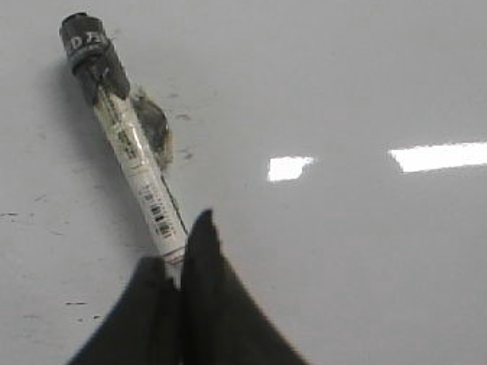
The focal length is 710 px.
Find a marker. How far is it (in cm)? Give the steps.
Position in the image: (96, 68)
Edge pixels: (112, 146), (146, 131)
Apparent size = √((146 - 112)² + (146 - 131)²) = 37 px
Actual size ≈ 1.7 cm
Distance from the camera = focal length × actual size / apparent size = 710 × 1.7 / 37 = 32.6 cm
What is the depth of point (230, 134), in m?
0.33
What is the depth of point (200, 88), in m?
0.33
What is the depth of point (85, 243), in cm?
32.4
